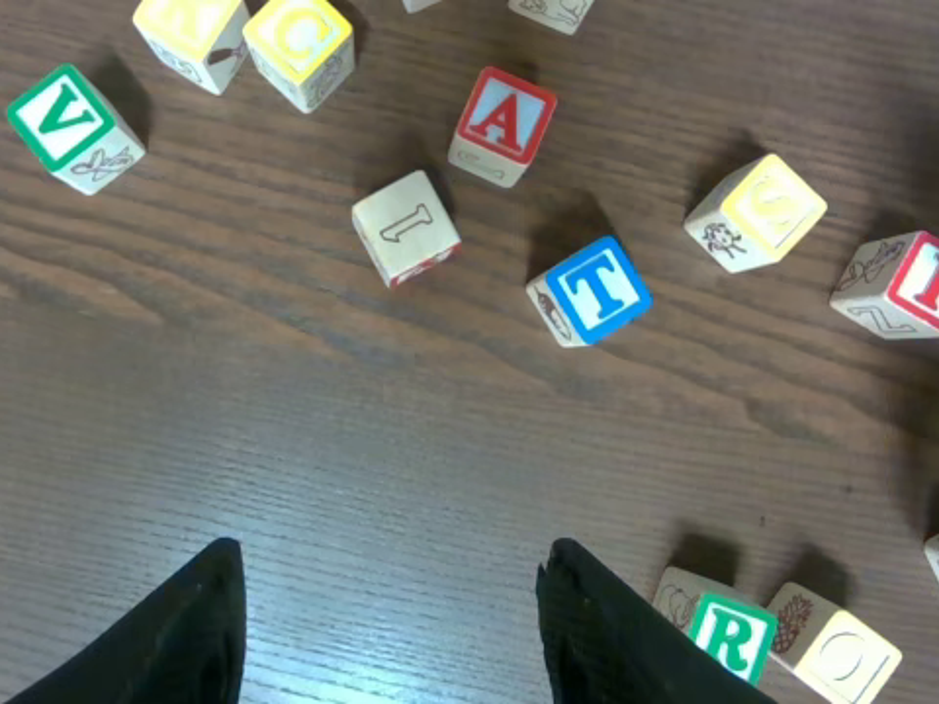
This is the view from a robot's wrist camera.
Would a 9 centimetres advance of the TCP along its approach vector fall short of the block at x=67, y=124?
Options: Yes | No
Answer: Yes
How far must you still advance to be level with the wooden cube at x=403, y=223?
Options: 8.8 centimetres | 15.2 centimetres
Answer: 15.2 centimetres
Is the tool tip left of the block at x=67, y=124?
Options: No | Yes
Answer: No
